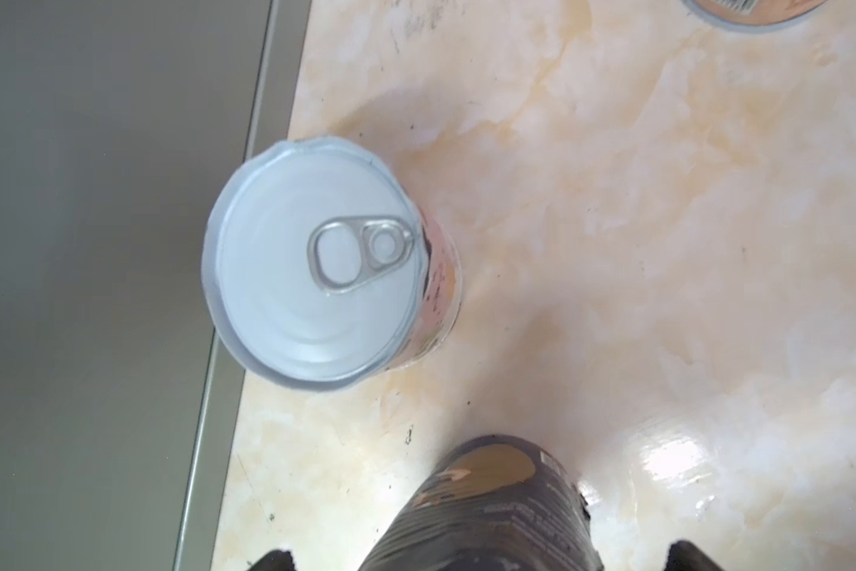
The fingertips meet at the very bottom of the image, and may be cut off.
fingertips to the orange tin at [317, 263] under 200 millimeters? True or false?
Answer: True
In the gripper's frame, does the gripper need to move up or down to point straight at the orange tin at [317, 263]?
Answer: Up
